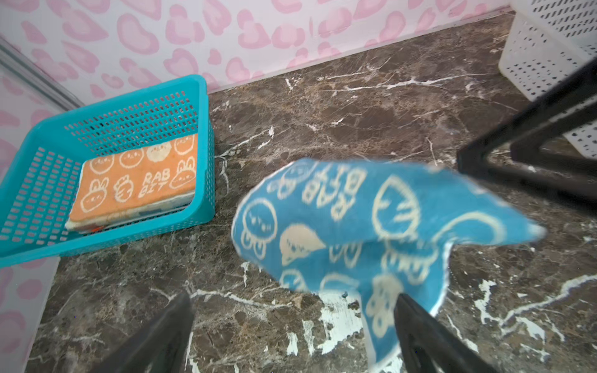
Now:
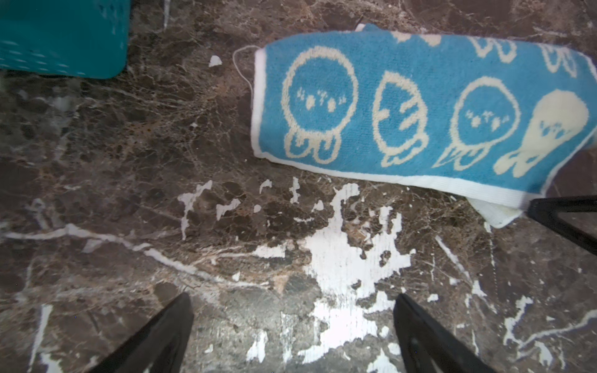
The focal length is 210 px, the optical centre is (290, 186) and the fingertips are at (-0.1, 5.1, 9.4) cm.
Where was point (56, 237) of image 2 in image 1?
[193, 297]
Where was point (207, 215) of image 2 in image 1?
[254, 271]
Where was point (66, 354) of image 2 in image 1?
[199, 358]
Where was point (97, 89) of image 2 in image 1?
[205, 227]
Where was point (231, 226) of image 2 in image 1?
[266, 274]
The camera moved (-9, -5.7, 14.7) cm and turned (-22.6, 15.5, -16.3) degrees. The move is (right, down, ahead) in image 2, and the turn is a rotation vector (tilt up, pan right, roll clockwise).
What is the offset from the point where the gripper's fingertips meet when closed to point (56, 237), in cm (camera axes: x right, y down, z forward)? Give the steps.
Match in image 1: (193, 297)
Lens distortion: small, but non-square pixels can throw off triangulation
Depth by eye ≈ 14.5 cm
Right of the camera ≈ -16.2 cm
Down from the camera ≈ 3.3 cm
Offset = (right, down, depth) − fingertips = (-16.2, 3.3, 14.5) − (-0.1, 5.1, 9.4) = (-16.1, -1.8, 5.1) cm
Would the fingertips close on that exact spot? no
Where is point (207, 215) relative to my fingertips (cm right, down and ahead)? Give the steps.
Match in image 1: (254, 271)
Lens distortion: small, but non-square pixels can throw off triangulation
Depth by eye ≈ 16.2 cm
Right of the camera = (x − centre x) × depth ÷ focal length = (207 − 290) × 16.2 ÷ 210 = -6.4 cm
Down from the camera = (y − centre y) × depth ÷ focal length = (215 − 186) × 16.2 ÷ 210 = 2.2 cm
Offset = (right, down, depth) − fingertips = (-6.4, 2.2, 16.2) − (-0.1, 5.1, 9.4) = (-6.3, -2.9, 6.8) cm
Would the fingertips close on that exact spot? no
